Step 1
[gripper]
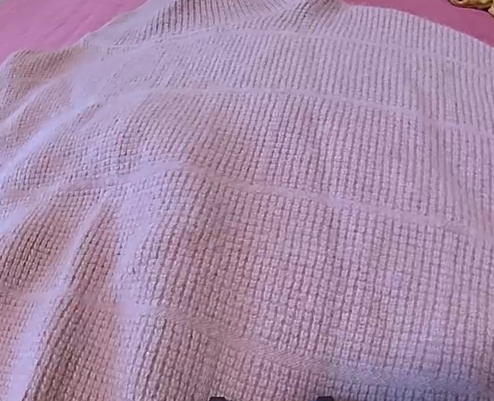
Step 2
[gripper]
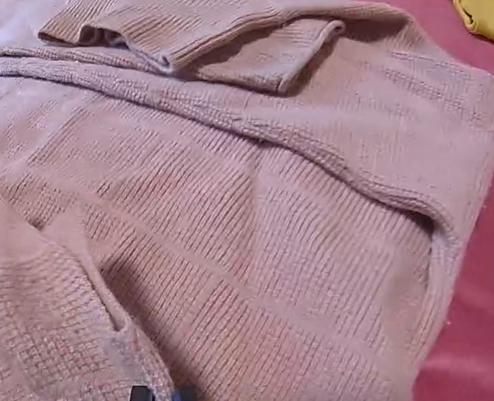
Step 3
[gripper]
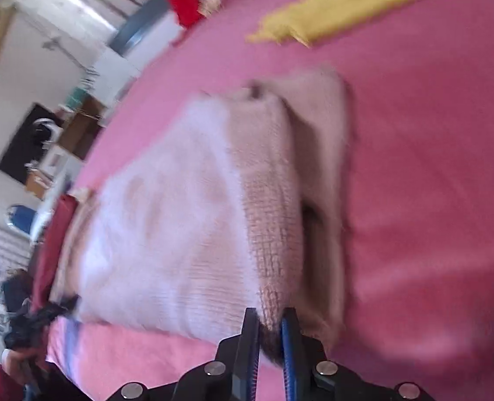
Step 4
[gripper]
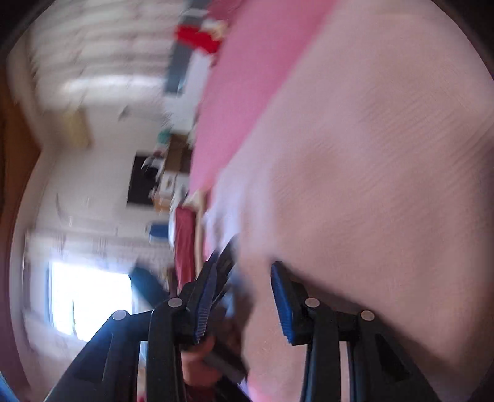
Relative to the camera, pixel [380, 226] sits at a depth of three inches.
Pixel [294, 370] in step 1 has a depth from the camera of four inches.
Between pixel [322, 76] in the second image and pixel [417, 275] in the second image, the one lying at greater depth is pixel [322, 76] in the second image.
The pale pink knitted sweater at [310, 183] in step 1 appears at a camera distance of five inches.
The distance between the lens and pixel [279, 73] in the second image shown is ten inches.
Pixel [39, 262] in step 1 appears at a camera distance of five inches.
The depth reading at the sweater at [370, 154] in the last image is three inches.
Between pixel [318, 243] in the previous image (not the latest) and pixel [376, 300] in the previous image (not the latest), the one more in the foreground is pixel [376, 300] in the previous image (not the latest).
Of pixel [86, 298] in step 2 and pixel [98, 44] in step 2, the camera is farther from pixel [98, 44] in step 2.
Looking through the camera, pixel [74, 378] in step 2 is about five inches away.
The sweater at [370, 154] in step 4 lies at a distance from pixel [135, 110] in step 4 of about ninety-seven inches.
